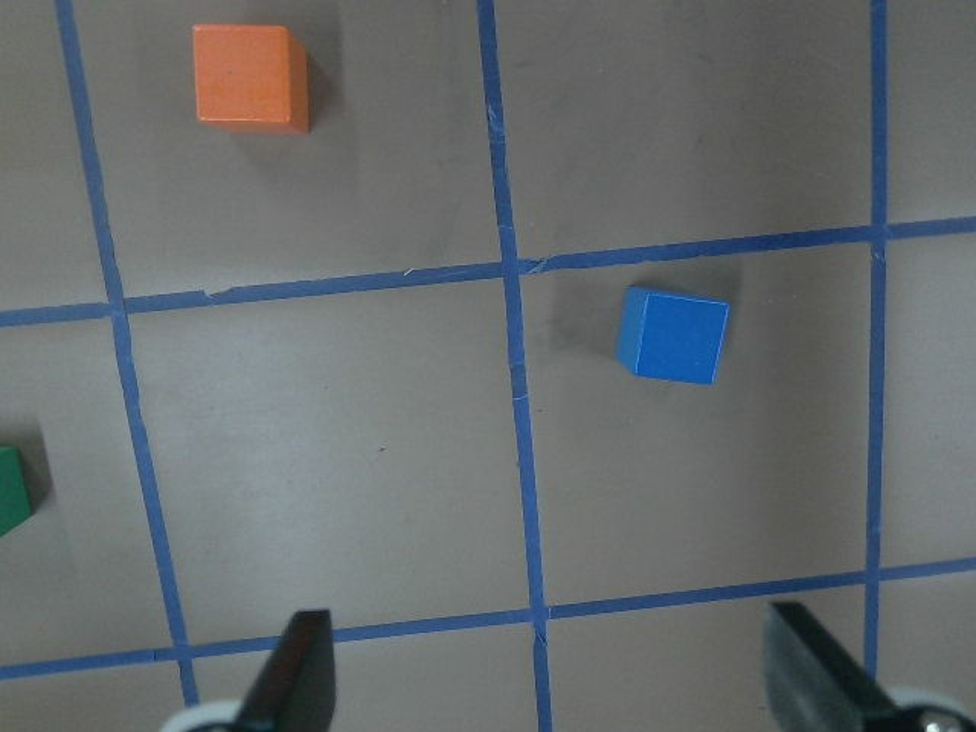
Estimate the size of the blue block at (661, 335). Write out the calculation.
Actual size ≈ 6.1 cm
Edges: (621, 329), (722, 344)
Size in the image = √((722 - 621)² + (344 - 329)²) = 102 px
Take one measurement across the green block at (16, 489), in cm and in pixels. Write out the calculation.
Actual size ≈ 4.8 cm
Edges: (16, 449), (16, 525)
Size in the image = 525 - 449 = 76 px
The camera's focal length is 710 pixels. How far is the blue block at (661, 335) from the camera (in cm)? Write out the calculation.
Depth = focal length · actual size / size in the image = 710 · 6.1 / 102 = 42.5 cm
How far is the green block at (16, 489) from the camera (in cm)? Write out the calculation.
Depth = focal length · actual size / size in the image = 710 · 4.8 / 76 = 44.8 cm
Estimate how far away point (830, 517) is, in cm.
48.9
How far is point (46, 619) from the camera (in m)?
0.476
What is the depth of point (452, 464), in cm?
46.9
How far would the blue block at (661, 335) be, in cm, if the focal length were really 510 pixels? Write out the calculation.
Depth = focal length · actual size / size in the image = 510 · 6.1 / 102 = 30.5 cm
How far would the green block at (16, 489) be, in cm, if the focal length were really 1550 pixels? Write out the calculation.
Depth = focal length · actual size / size in the image = 1550 · 4.8 / 76 = 97.9 cm
